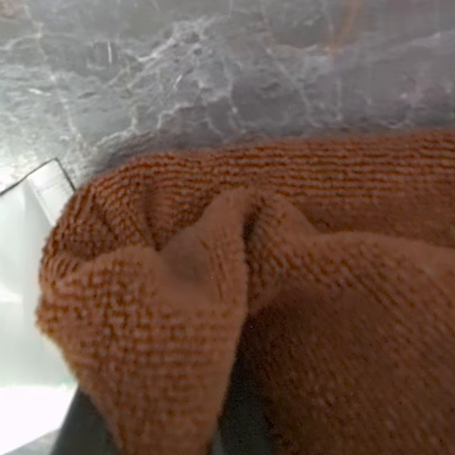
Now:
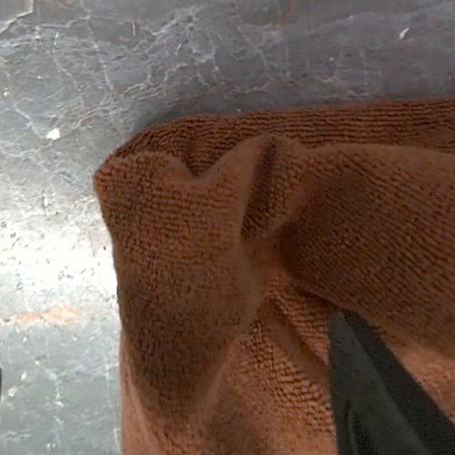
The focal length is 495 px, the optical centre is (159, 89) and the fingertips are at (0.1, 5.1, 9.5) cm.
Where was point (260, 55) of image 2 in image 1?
[300, 91]
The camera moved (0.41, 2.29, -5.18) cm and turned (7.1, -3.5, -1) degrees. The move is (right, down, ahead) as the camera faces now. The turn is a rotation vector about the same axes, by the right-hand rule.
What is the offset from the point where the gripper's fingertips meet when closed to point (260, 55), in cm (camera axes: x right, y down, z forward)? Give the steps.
Same point in image 1: (300, 91)
Lens distortion: small
Without the rotation = (300, 91) rotated by (-7.1, 3.5, 1) degrees = (334, 156)
Parallax in y = 156 - 55 = 101 px
Pixels from centre = 156 - 89 = 67 px
Depth = (focal length * move down - pixels from centre * move ahead) / parallax = (495 * 2.29 - 67 * (-5.18)) / 101 = (1133.55 - (-347.06)) / 101 = 1480.61 / 101 = 14.7 cm
Right of the camera = (x - centre x) * depth / focal length = (260 - 159) * 14.7 / 495 = 3.0 cm
Down from the camera = (y - centre y) * depth / focal length = (55 - 89) * 14.7 / 495 = -1.0 cm
From the fingertips = (right, down, depth) - fingertips = (3.0, -1.0, 14.7) - (0.1, 5.1, 9.5) = (2.9, -6.1, 5.2) cm
Would closing now pinch that exact spot? no
